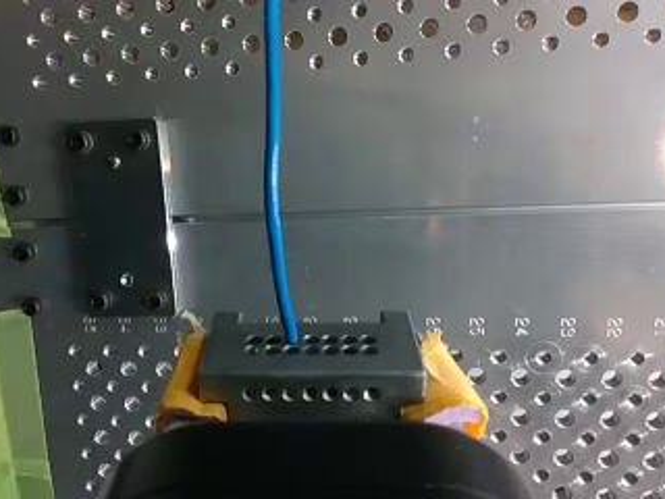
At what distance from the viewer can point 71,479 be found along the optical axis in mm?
346

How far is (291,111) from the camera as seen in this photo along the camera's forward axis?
11.54 inches

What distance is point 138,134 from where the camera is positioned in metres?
0.30

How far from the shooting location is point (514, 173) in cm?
28.5

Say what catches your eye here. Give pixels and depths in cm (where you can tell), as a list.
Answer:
- black screwed plate (115, 231): 31.2 cm
- blue cable (273, 156)

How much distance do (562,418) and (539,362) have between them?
30 millimetres

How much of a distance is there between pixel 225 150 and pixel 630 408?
225mm

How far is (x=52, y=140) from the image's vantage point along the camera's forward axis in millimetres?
311

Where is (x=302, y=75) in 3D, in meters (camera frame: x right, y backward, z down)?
(-0.014, -0.289, -0.080)

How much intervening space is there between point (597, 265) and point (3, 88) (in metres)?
0.30

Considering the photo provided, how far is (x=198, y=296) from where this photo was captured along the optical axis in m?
0.32

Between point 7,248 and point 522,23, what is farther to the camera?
point 7,248

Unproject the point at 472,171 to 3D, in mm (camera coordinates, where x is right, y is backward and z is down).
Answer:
(63, -287, -35)

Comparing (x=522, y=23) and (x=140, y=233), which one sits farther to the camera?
(x=140, y=233)

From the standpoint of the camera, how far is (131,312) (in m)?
0.32

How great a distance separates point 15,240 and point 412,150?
211mm

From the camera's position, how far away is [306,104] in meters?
0.29

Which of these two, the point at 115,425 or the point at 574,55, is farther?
the point at 115,425
